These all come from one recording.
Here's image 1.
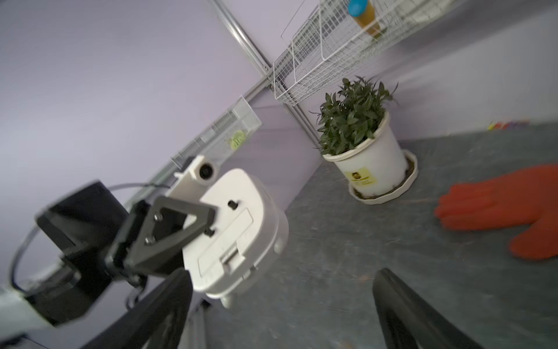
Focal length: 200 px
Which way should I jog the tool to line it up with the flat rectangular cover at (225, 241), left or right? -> Left
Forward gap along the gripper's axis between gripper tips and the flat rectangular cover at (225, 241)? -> 46 mm
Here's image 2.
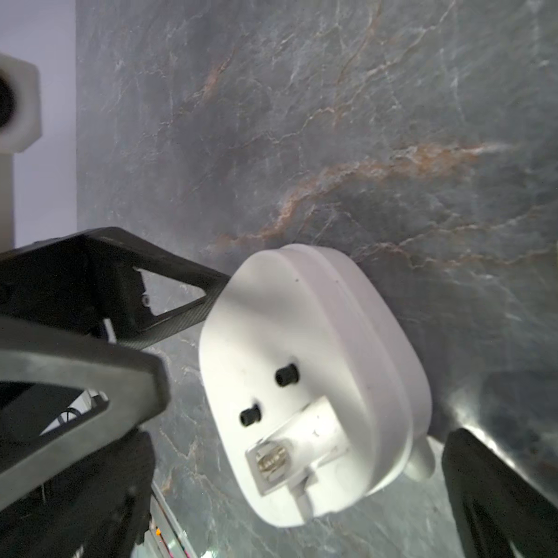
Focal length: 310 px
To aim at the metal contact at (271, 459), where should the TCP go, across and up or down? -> 9 mm left, 18 mm down
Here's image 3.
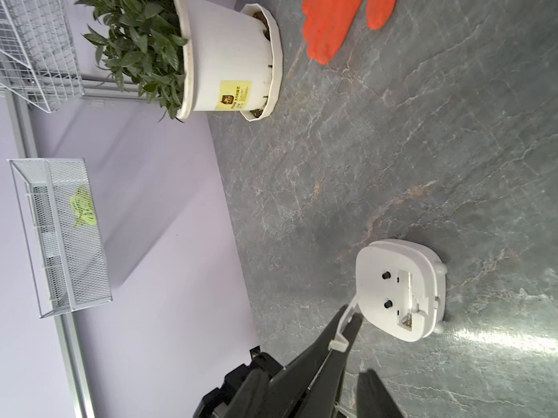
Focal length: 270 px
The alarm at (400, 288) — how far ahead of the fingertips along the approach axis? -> 157 mm
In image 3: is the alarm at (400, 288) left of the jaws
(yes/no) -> No
